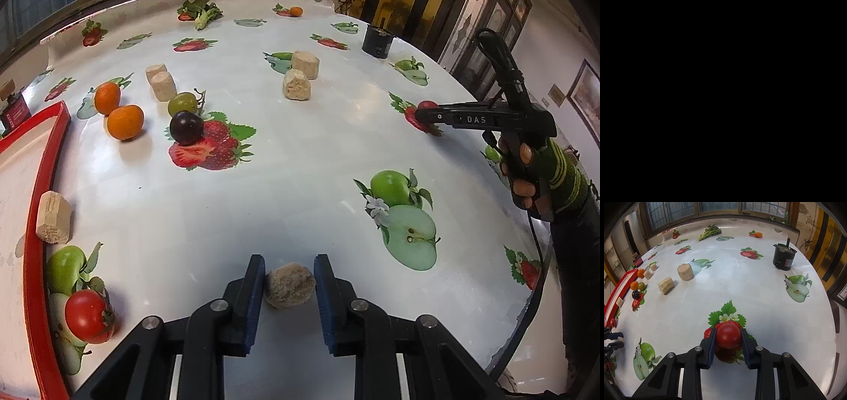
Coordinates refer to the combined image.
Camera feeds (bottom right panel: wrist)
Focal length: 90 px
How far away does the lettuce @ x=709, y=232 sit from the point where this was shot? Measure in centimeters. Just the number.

36.6

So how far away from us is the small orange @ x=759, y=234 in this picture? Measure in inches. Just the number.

13.8

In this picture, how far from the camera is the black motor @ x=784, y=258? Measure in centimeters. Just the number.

18.6

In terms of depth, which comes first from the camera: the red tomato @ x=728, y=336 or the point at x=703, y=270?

red tomato @ x=728, y=336

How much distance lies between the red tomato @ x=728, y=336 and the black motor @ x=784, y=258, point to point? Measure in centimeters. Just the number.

22.8

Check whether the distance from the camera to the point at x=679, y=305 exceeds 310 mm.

Nope.

